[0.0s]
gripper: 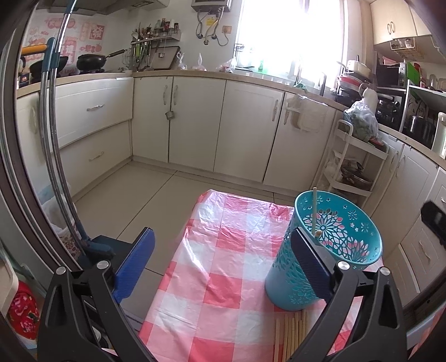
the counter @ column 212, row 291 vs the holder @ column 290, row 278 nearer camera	holder
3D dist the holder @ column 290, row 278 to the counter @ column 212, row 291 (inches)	4.8
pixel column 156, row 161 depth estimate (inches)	56.1
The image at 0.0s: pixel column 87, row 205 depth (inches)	34.8
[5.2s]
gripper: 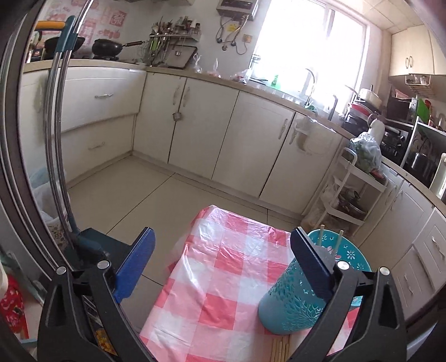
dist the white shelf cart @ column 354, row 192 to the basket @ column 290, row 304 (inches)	46.2
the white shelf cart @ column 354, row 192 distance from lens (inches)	37.6
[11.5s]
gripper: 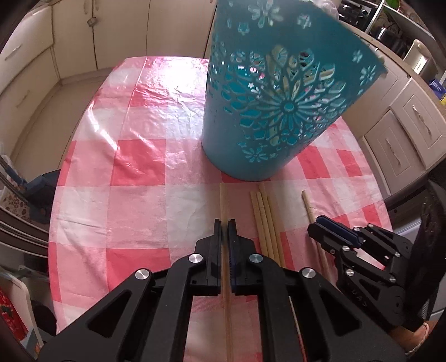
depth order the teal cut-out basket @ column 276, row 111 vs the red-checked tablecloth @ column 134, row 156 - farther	red-checked tablecloth
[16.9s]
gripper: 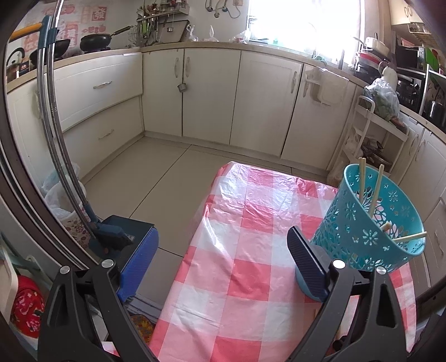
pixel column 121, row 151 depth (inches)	47.7
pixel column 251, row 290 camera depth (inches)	7.6
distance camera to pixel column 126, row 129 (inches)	46.4
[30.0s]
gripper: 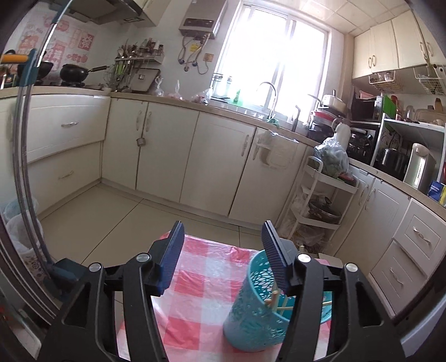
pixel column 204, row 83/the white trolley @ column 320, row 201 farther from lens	pixel column 204, row 83
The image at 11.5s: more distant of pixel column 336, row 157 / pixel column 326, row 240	pixel column 336, row 157
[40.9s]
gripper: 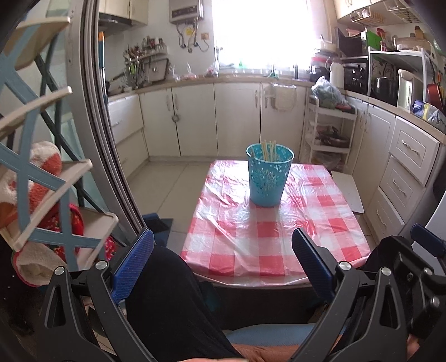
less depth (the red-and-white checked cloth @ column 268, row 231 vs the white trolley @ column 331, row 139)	red-and-white checked cloth
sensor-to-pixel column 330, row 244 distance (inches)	14.5
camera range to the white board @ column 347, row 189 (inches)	31.3
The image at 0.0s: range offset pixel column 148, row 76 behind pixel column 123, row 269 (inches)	39.0
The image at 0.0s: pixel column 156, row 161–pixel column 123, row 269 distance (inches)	58.0
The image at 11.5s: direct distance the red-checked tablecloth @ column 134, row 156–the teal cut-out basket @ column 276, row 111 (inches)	5.6
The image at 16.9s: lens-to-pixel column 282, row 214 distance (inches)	11.9
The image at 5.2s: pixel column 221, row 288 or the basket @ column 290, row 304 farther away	pixel column 221, row 288
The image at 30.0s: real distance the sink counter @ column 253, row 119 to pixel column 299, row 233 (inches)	33.1
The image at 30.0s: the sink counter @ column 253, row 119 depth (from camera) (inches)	42.2
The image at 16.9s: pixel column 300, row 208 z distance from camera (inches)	12.5
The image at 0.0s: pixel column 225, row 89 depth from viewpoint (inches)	40.5
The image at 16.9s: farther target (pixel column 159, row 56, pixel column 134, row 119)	pixel column 134, row 119
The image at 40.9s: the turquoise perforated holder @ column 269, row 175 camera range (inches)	17.9
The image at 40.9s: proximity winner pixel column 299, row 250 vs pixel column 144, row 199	pixel column 299, row 250
